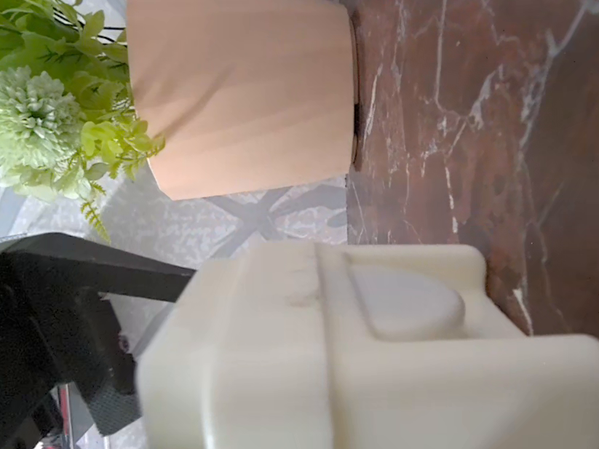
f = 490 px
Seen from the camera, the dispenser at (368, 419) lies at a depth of 3.3 inches.
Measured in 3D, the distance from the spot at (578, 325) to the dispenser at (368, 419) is 2.2 inches.
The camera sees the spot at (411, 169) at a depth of 10.5 inches.
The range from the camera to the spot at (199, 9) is 18.0 inches.
